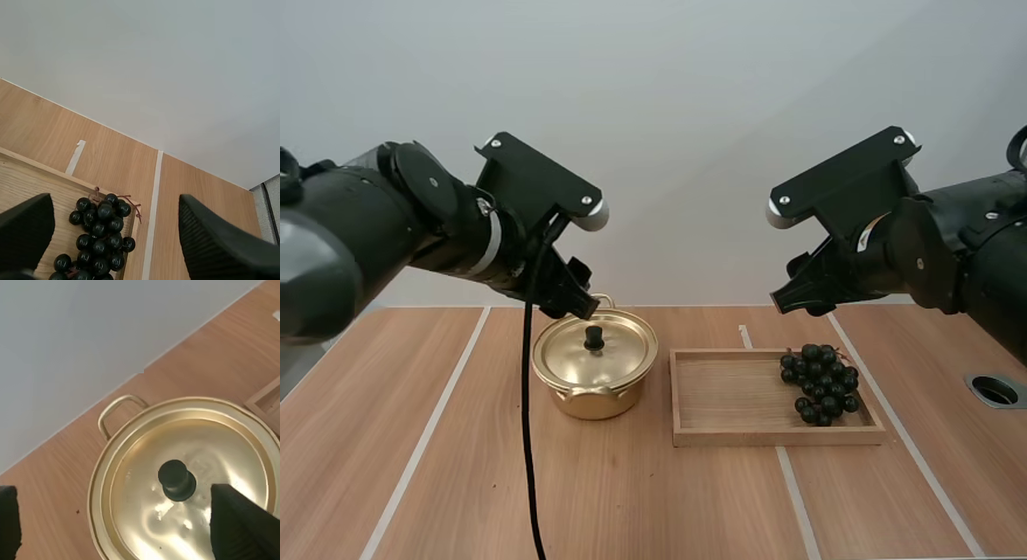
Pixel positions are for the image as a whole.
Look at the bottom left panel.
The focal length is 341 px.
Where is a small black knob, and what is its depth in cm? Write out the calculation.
Pixel: (176, 477)
Edge pixels: (162, 464), (189, 497)
Size in pixels = √((189 - 162)² + (497 - 464)²) = 43 px
Actual size ≈ 3.4 cm
Distance = focal length · actual size / size in pixels = 341 · 3.4 / 43 = 27.0 cm
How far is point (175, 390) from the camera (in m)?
0.43
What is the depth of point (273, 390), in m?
0.35
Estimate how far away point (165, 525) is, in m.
0.27
